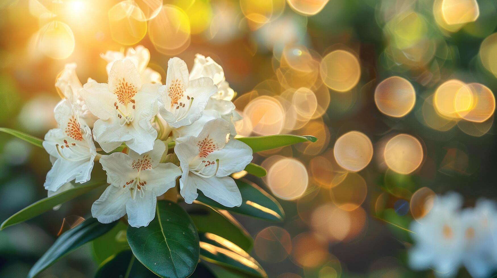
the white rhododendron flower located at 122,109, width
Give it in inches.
approx. 2.4 inches

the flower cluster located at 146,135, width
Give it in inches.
approx. 5.3 inches

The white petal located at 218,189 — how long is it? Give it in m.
approx. 0.041 metres

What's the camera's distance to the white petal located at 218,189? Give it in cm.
approx. 31.8 centimetres

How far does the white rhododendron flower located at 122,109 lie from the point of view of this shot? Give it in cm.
approx. 31.4 centimetres

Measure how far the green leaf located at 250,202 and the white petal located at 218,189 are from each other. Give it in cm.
approx. 6.1 centimetres

